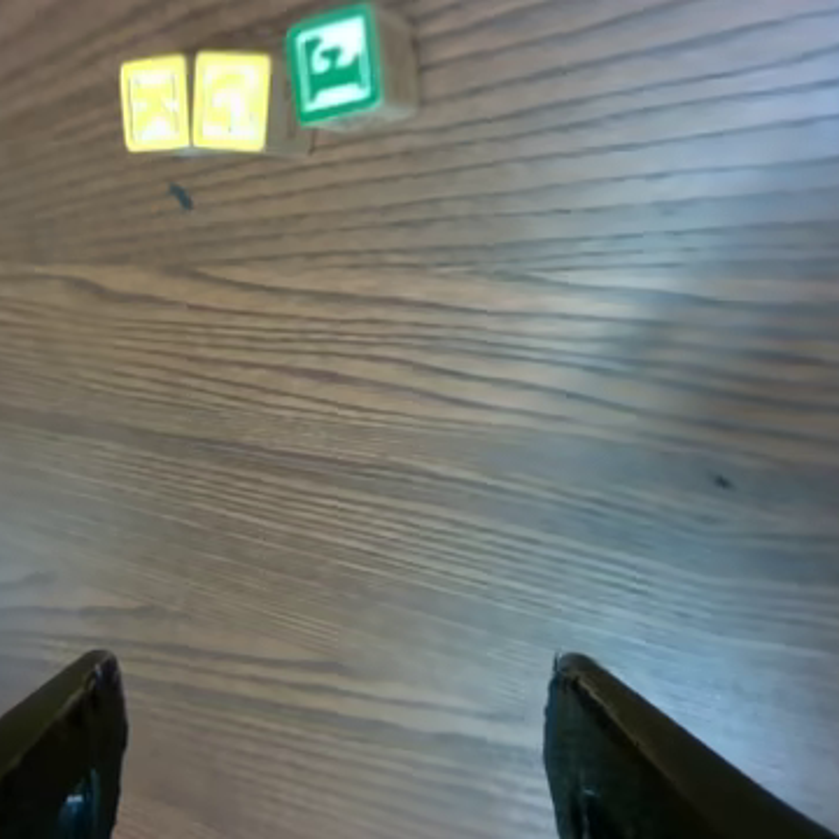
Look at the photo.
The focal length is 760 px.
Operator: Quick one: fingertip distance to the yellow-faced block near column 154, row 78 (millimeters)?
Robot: About 237 mm straight-line.
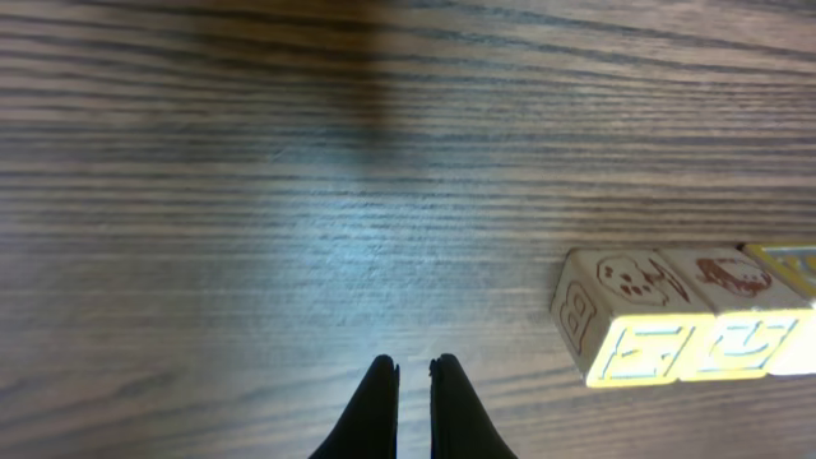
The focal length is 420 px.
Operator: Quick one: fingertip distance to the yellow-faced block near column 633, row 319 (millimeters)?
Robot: About 63 mm straight-line.
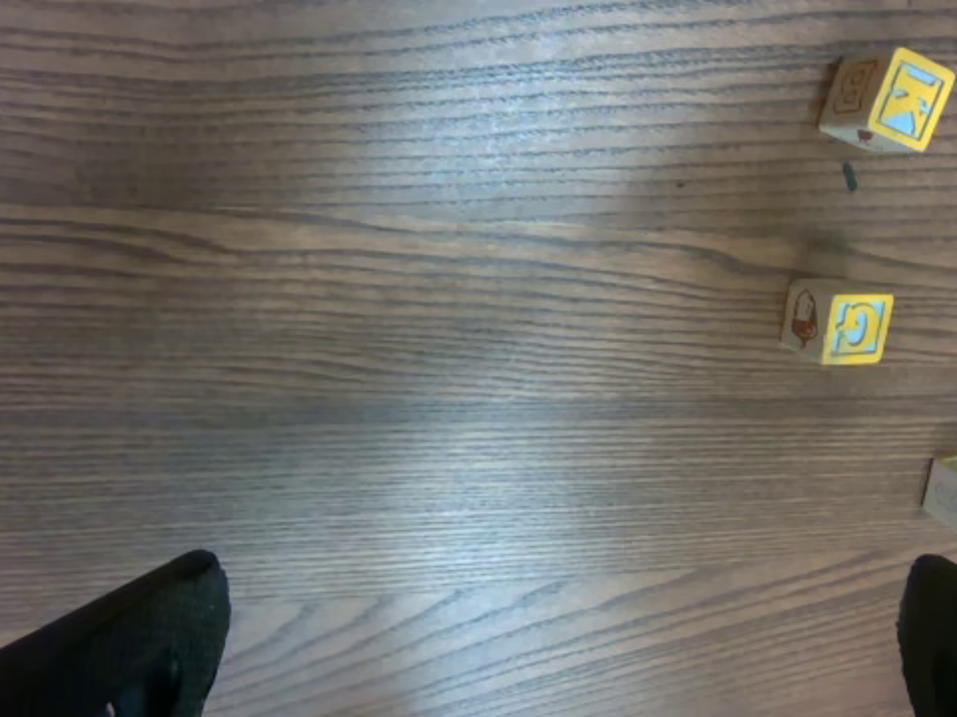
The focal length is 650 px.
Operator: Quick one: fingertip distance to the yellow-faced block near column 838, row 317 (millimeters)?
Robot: About 209 mm straight-line.
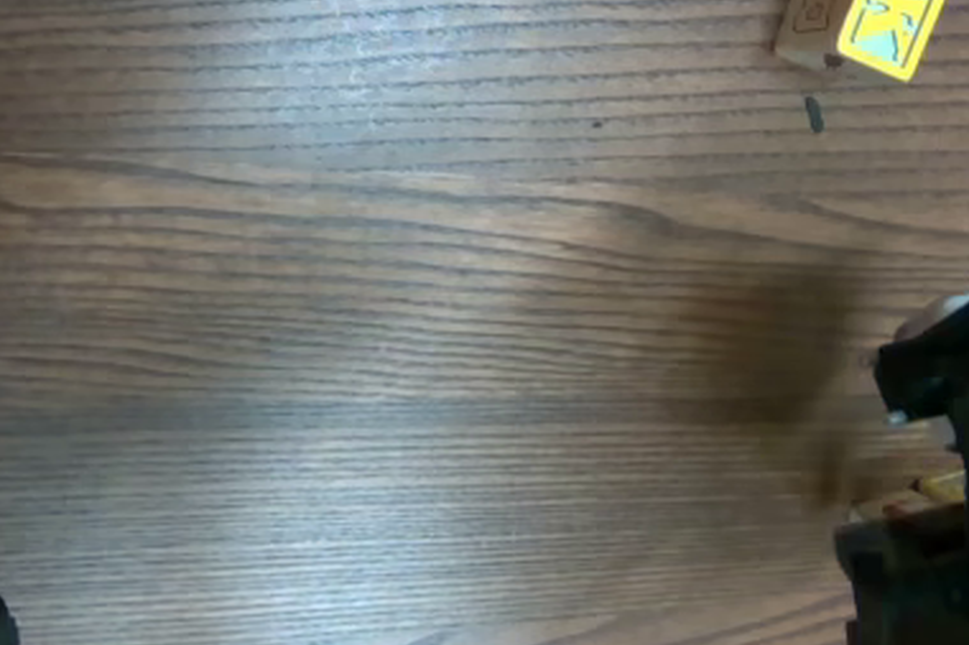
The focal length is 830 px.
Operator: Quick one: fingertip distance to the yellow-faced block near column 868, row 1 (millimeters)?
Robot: About 228 mm straight-line.
